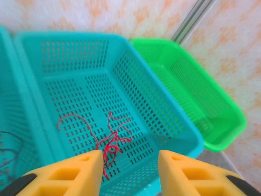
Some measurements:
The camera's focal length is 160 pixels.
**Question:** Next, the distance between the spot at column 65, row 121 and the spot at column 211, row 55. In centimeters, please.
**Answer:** 49.9cm

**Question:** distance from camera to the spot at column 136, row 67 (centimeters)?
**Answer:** 40.8cm

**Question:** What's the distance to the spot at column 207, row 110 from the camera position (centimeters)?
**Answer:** 54.3cm

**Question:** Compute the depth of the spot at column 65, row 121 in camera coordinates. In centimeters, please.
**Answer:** 33.5cm

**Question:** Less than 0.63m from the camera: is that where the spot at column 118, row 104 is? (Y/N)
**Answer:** Y

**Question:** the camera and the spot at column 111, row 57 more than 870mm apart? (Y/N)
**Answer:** N

